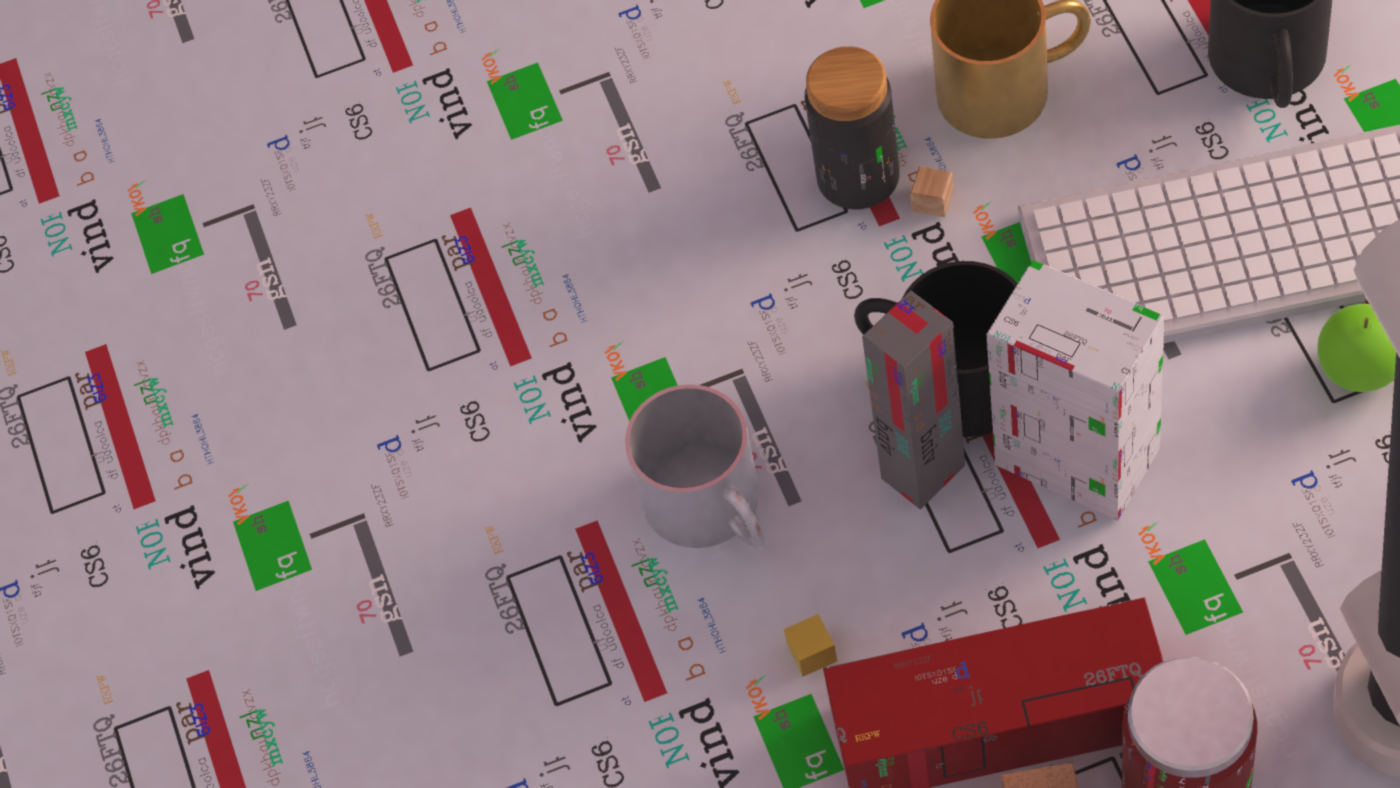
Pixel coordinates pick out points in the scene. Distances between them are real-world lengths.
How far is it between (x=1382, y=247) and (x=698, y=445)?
2.304 feet

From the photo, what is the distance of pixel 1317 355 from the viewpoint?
81.94 inches

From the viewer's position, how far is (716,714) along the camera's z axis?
6.559ft

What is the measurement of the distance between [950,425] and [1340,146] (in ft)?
1.23

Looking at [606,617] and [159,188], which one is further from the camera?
[159,188]

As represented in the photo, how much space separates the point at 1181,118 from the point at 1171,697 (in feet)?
1.76

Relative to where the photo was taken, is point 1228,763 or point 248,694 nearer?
point 1228,763

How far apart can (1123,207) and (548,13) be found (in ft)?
1.56

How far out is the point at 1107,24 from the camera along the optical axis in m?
2.24

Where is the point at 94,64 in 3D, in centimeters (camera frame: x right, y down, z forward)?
(-46.9, -25.5, 233.4)

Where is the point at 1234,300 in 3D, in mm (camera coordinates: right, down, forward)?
(371, -65, 2091)

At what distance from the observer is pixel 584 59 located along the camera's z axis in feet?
7.49

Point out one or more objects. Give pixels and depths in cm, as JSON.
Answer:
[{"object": "box", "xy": [991, 698], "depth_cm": 191.2}]

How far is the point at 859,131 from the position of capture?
209.5cm

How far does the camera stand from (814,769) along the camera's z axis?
6.468ft

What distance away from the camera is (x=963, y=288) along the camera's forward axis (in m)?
2.08

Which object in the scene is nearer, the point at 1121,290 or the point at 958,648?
the point at 958,648

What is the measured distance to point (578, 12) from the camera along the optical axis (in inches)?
90.72
